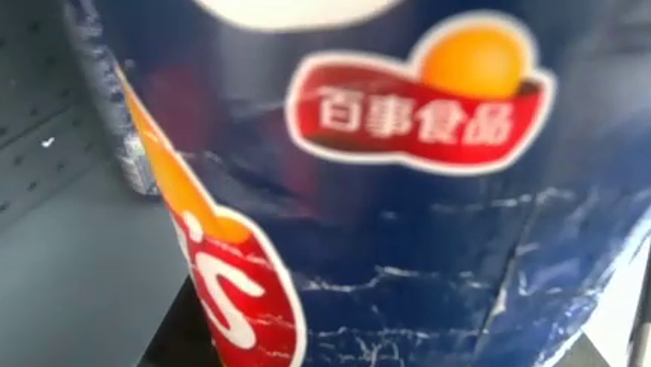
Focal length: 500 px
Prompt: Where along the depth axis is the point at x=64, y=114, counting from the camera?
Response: Approx. 343 millimeters

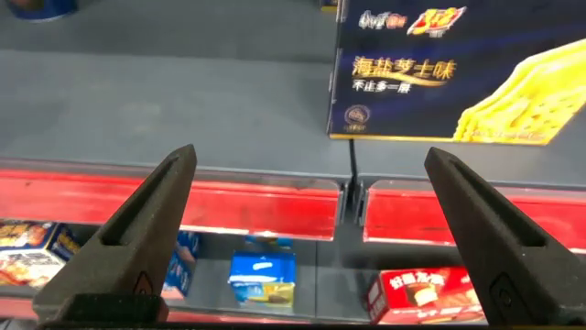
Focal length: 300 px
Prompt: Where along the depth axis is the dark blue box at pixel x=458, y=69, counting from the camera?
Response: Approx. 181 millimeters

